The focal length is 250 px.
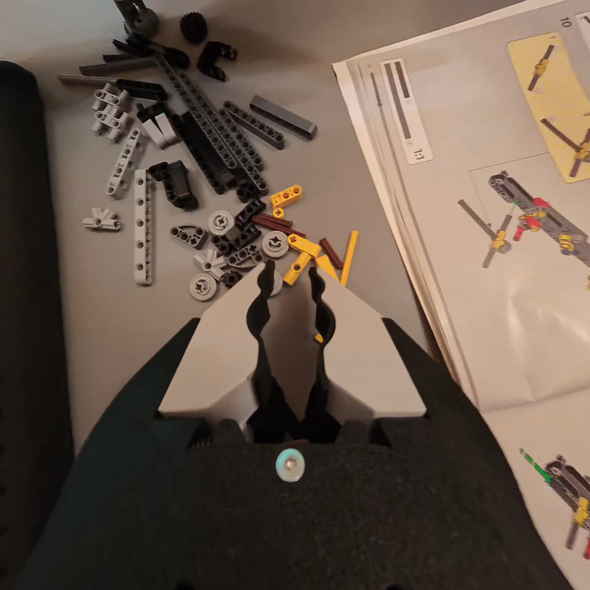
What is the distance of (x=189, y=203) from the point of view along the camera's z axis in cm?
17.6

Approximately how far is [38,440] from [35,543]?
0.06 meters

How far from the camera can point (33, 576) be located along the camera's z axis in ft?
0.13

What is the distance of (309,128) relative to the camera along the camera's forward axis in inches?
7.03

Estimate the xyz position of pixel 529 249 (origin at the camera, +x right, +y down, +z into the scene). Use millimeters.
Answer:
(149, -29, 157)

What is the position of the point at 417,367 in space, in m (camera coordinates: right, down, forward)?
(0.037, 0.022, 0.075)

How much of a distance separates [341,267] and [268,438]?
12.0 centimetres

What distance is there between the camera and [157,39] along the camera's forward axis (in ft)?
0.68

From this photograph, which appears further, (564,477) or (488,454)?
(564,477)

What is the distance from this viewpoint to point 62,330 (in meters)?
0.18

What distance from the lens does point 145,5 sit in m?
0.20

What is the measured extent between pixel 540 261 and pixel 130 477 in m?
0.22

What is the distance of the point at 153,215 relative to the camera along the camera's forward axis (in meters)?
0.18

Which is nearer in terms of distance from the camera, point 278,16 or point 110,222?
point 110,222

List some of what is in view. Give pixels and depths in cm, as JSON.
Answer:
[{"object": "tabletop", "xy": [95, 319], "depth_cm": 17.7}]

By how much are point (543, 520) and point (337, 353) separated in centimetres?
17.6

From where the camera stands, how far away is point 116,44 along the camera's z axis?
20.3 centimetres

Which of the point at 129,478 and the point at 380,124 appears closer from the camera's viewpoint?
the point at 129,478
